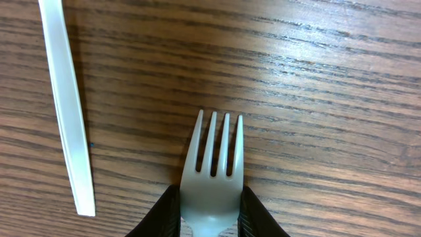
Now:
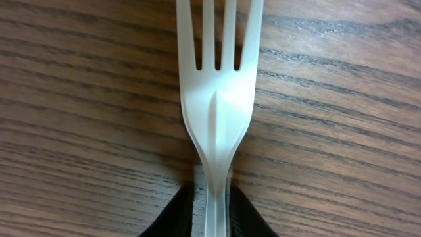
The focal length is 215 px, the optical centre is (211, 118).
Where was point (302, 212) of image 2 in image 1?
[220, 56]
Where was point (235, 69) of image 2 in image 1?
moved
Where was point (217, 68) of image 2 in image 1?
moved
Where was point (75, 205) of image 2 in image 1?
out of view
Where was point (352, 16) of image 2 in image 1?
out of view
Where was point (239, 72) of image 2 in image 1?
moved
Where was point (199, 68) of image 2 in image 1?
moved
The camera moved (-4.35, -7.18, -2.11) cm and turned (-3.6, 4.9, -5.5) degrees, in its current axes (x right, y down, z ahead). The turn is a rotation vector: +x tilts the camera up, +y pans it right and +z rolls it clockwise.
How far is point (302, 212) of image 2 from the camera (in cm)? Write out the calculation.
In image 1: (220, 56)
Lens distortion: small
With the camera's turn undone = (220, 56) rotated by (3.6, -4.9, 5.5) degrees = (208, 41)
Shift in y = 41 − 212 = -171 px
Pixels from centre = 41 − 118 = -77 px
Depth = (focal length × move down − pixels from centre × move ahead) / shift = (215 × (-7.18) − (-77) × (-2.11)) / (-171) = (-1543.7 − 162.47) / (-171) = -1706.17 / (-171) = 10.0 cm
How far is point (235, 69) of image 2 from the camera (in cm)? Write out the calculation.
In image 1: it moved, so can't triangulate
Estimated depth ≈ 7.7 cm
